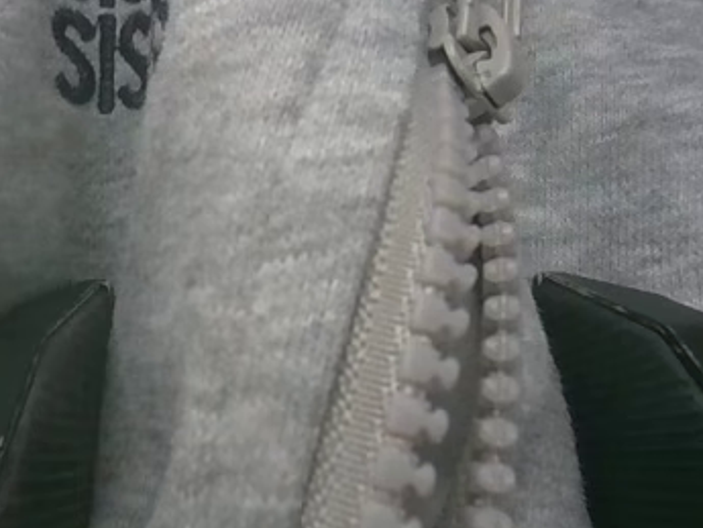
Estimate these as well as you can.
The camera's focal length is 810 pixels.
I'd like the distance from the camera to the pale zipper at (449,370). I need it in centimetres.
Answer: 7.6
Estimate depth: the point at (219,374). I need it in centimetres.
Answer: 7.4
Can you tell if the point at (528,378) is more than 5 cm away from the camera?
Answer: yes
